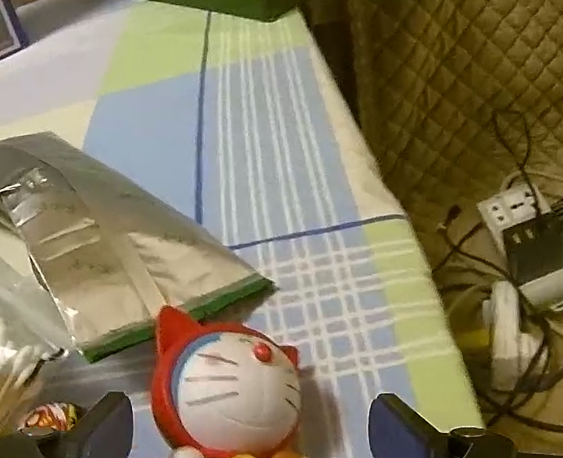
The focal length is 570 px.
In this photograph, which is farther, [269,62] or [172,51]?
[172,51]

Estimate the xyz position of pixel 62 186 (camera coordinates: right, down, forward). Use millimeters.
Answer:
(-92, -19, 233)

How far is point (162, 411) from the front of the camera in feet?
0.529

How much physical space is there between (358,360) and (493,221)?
42.9cm

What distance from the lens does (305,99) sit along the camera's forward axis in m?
0.337

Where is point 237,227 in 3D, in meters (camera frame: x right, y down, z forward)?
(-0.020, -0.001, 0.269)

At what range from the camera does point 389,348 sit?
20.8cm

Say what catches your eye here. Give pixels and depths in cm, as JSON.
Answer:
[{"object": "foil pouch", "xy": [103, 233], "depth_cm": 22.2}]

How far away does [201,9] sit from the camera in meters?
0.467

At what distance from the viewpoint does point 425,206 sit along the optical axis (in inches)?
28.25

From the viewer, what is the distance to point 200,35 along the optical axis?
0.431 meters

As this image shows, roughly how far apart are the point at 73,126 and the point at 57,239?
17.7cm

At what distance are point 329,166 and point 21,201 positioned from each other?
14.8cm

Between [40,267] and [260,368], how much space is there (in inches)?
3.77

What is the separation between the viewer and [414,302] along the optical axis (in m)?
0.222

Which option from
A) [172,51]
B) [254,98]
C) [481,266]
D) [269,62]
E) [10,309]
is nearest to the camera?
[10,309]

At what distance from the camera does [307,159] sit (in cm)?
29.7

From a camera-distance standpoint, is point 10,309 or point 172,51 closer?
point 10,309
